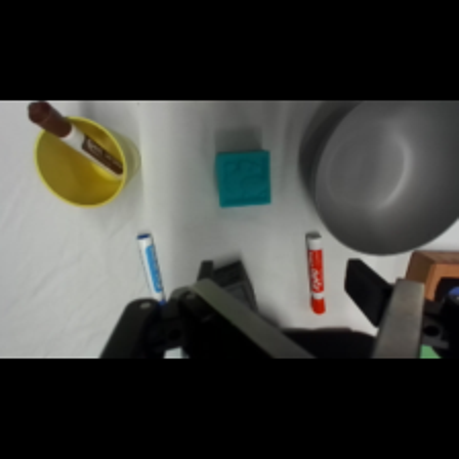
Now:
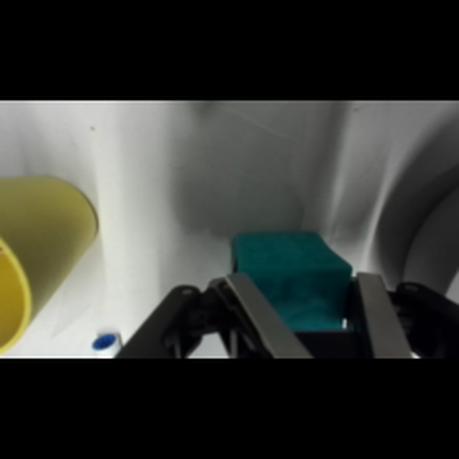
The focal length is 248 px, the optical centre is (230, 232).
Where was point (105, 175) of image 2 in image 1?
[145, 131]
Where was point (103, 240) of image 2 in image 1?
[143, 171]
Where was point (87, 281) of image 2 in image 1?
[132, 198]
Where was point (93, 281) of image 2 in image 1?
[136, 198]
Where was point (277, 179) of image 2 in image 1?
[240, 130]
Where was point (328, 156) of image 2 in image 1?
[267, 116]
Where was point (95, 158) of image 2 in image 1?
[139, 121]
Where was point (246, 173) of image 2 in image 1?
[223, 127]
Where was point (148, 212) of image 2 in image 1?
[168, 152]
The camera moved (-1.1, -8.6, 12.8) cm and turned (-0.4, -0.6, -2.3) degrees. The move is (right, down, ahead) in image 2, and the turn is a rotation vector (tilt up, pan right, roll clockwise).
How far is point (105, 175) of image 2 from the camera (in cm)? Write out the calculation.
In image 1: (145, 131)
Lens distortion: small
With the camera's turn undone = (145, 131) rotated by (0.4, 0.6, 2.3) degrees = (152, 126)
Shift in y = 126 − 175 = -49 px
Pixels from centre = 126 − 232 = -106 px
Depth = (focal length × move down − pixels from centre × move ahead) / shift = (248 × (-8.6) − (-106) × 12.8) / (-49) = (-2132.8 − (-1356.8)) / (-49) = -776 / (-49) = 15.8 cm
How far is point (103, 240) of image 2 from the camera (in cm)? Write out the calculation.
In image 1: (143, 171)
Lens distortion: small
With the camera's turn undone = (143, 171) rotated by (0.4, 0.6, 2.3) degrees = (148, 166)
Shift in y = 166 − 240 = -74 px
Pixels from centre = 166 − 232 = -66 px
Depth = (focal length × move down − pixels from centre × move ahead) / shift = (248 × (-8.6) − (-66) × 12.8) / (-74) = (-2132.8 − (-844.8)) / (-74) = -1288 / (-74) = 17.4 cm
